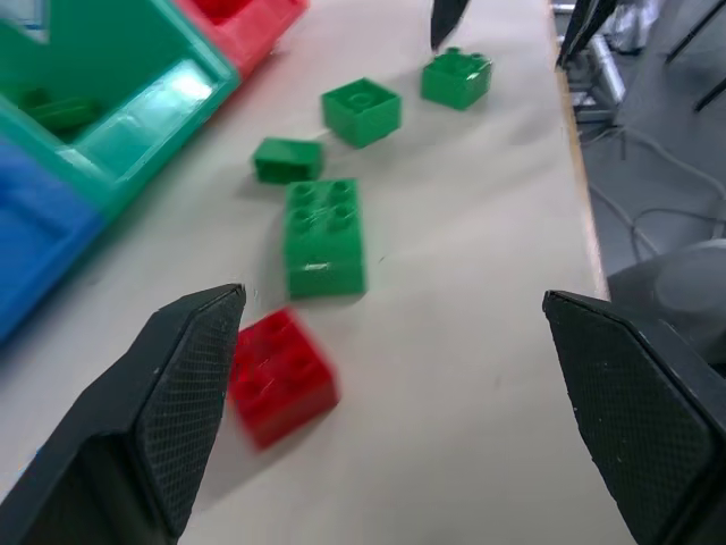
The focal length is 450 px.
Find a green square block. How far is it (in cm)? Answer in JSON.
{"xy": [361, 110], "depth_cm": 24.4}
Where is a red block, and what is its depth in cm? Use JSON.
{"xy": [284, 380], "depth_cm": 13.3}
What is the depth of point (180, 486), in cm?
6.8
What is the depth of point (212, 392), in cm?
8.2
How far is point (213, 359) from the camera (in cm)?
8.3
